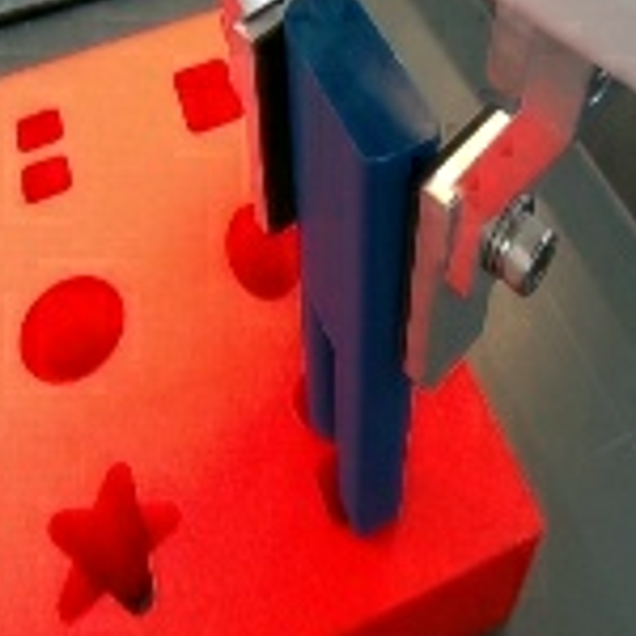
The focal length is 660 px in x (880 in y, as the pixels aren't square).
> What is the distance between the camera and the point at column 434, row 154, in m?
It's about 0.117 metres away.
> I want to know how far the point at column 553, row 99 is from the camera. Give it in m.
Approximately 0.100 metres.
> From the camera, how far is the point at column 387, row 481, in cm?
Depth: 17.4 centimetres.
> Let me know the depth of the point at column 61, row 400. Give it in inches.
Roughly 8.3 inches from the viewpoint.
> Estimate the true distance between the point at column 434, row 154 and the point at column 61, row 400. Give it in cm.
That's roughly 14.5 centimetres.
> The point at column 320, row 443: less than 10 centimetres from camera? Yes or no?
No
